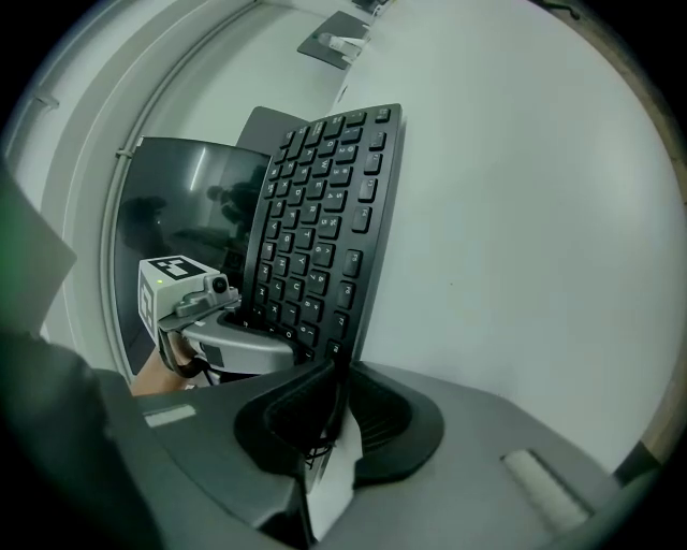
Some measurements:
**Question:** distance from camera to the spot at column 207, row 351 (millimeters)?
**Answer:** 95 millimeters.

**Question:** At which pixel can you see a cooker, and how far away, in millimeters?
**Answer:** Can't see any cooker.

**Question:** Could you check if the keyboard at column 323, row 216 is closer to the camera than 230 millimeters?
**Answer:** Yes.

